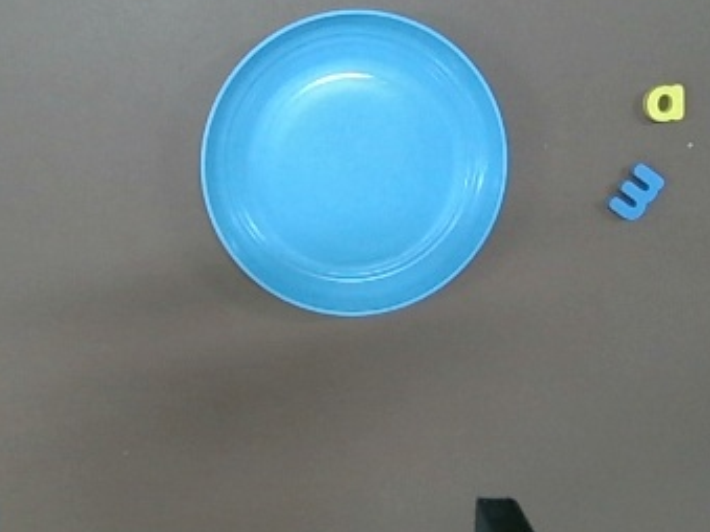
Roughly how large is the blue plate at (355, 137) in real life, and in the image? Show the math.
Real span ≈ 19.6 cm
Edges: (353, 11), (353, 315)
Span in pixels = 315 - 11 = 304 px
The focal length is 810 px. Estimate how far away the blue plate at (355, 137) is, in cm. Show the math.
Distance = focal length × real span / span in pixels = 810 × 19.6 / 304 = 52.2 cm
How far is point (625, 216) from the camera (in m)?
0.552
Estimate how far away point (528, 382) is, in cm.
57.3
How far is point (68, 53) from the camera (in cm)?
52.6
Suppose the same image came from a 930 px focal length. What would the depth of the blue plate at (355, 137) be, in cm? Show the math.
Distance = focal length × real span / span in pixels = 930 × 19.6 / 304 = 60.0 cm
